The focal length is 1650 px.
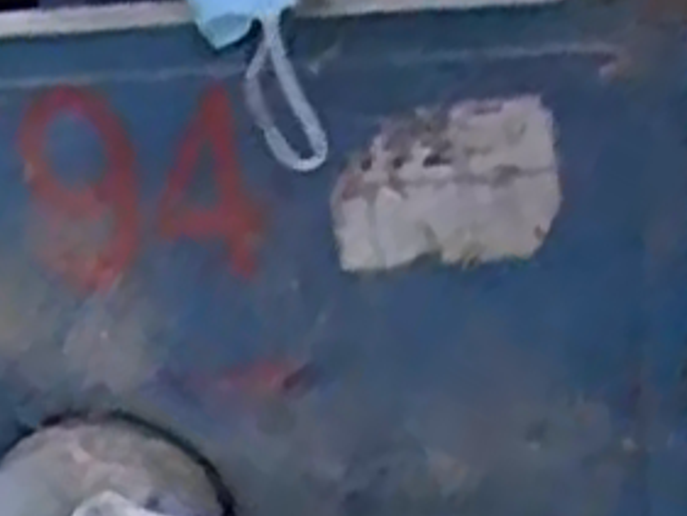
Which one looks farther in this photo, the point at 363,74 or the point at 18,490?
the point at 18,490

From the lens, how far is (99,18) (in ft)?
2.495

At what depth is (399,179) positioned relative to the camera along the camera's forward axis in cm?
75.7

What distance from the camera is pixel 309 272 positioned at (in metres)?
0.776

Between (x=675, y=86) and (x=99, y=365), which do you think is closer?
(x=675, y=86)

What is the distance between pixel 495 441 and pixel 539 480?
1.13 inches

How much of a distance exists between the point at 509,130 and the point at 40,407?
0.889 ft

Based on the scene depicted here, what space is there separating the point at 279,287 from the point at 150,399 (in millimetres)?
91

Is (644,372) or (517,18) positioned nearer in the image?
(517,18)

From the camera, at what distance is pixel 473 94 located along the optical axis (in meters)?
0.735

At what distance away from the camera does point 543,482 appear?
2.659 ft

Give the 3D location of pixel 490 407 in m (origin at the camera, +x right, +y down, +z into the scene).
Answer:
(0.070, 0.071, 0.801)

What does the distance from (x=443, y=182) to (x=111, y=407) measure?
0.201 m

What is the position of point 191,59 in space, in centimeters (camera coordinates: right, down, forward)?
(-6.8, -8.9, 73.7)

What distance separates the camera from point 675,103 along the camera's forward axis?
0.740m

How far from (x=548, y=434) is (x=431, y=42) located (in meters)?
0.204

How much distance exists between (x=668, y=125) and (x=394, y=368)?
0.567 ft

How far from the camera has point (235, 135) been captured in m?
0.750

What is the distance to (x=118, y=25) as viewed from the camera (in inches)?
29.52

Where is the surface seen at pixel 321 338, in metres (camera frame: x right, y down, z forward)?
(-0.011, 0.038, 0.789)

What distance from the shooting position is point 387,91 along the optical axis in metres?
0.738
